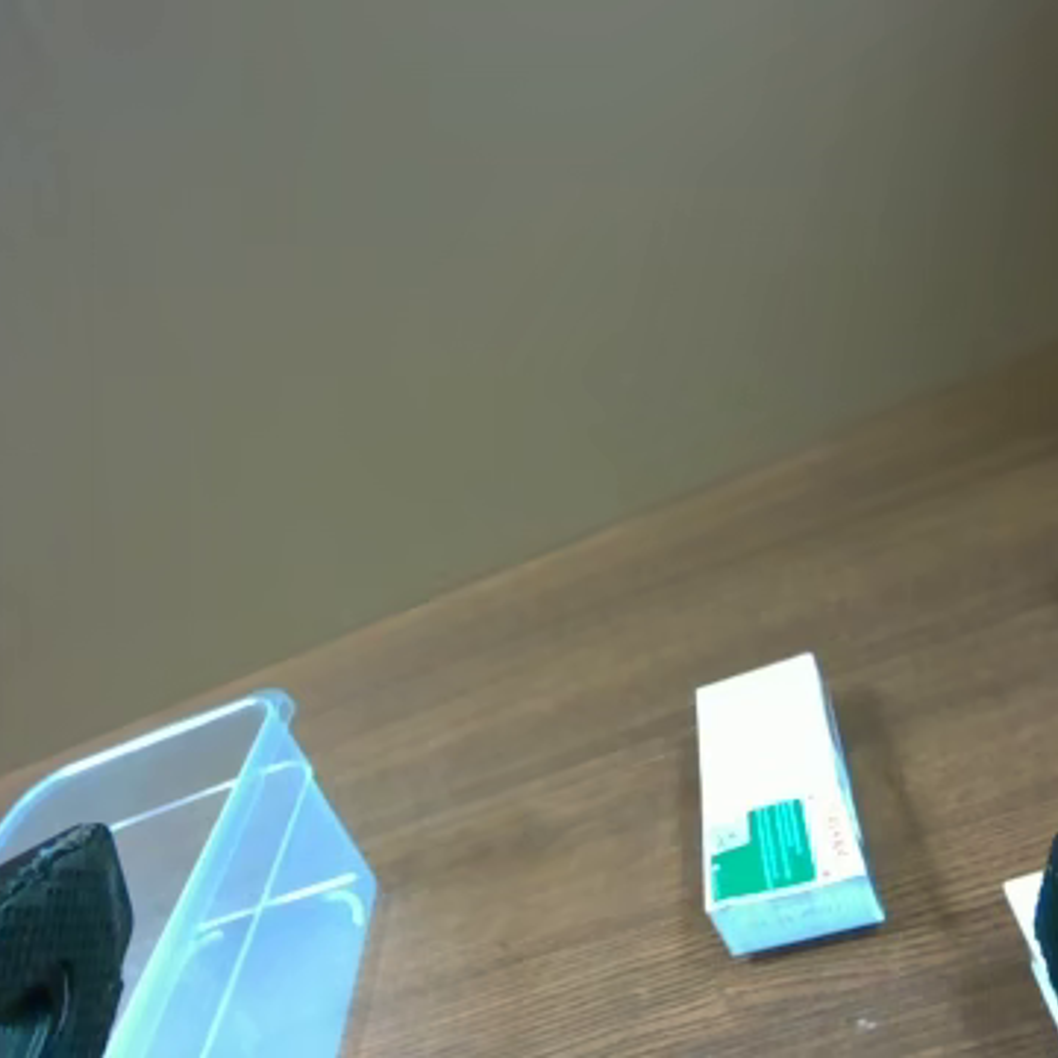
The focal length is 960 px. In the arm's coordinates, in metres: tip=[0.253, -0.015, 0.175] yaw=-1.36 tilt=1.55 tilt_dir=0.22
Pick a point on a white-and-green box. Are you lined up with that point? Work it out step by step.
White-and-green box: at (786, 806)
Where the gripper would land, going straight down: below the image
Error right in the image ≈ -0.004 m
Error up in the image ≈ 0.178 m
Image right, in the arm's axes = (cos(yaw), sin(yaw)) = (cos(-1.36), sin(-1.36)) = (0.209, -0.978)
Image up, in the arm's axes = (-sin(yaw), cos(yaw)) = (0.978, 0.209)
Move = error right · image right + error up · image up = -0.004 · (0.209, -0.978) + 0.178 · (0.978, 0.209) = (0.173, 0.041) m
Goal = tip + move = (0.253, -0.015) + (0.173, 0.041) = (0.426, 0.026) m
Length of the move = √(0.173² + 0.041²) = 0.178 m
Lined up (within 0.02 m)? 0.178 ≥ 0.02, so no
